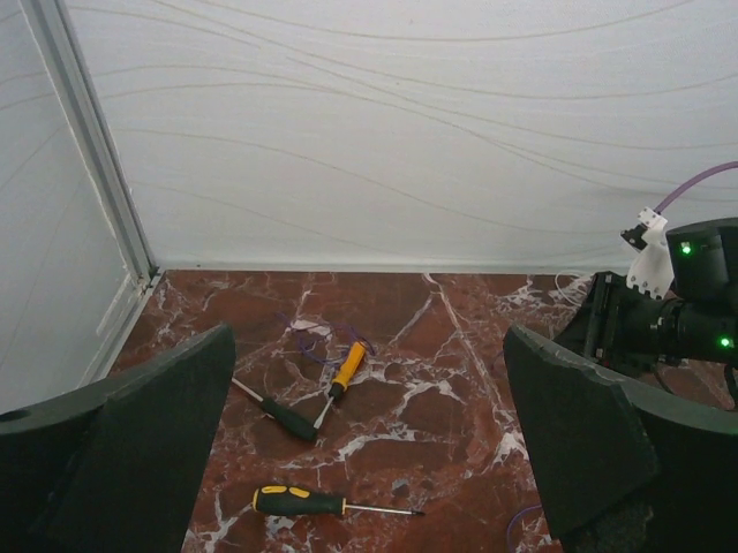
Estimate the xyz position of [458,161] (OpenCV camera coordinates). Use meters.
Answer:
(0.120, -0.159, 0.615)

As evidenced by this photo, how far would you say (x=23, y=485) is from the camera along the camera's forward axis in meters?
0.065

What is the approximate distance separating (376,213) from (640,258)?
34.6 cm

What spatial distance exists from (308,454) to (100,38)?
526 mm

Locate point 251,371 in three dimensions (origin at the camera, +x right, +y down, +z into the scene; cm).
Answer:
(-14.3, 11.3, 54.6)

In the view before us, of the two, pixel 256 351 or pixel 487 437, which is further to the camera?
pixel 256 351

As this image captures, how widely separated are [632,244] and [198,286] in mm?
567

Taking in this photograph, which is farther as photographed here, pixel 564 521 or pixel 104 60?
pixel 104 60

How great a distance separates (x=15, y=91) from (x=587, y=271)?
2.553 feet

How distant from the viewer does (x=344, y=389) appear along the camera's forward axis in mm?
516

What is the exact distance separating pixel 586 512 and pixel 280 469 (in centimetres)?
40.9

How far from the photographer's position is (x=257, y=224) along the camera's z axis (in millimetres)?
679

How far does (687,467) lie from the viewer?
0.219 feet

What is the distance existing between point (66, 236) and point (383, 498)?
0.481 m

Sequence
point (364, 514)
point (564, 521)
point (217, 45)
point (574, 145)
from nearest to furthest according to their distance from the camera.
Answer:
point (564, 521), point (364, 514), point (217, 45), point (574, 145)

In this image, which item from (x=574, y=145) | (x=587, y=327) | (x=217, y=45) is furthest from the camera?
(x=574, y=145)

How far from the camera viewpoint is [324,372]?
0.546 metres

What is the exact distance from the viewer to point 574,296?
0.664 meters

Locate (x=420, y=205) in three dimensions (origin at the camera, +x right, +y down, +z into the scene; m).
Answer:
(0.073, -0.106, 0.659)

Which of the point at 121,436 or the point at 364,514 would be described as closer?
the point at 121,436

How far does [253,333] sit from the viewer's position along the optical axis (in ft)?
1.950

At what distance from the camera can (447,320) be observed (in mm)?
620

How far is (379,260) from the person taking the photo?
0.718 m
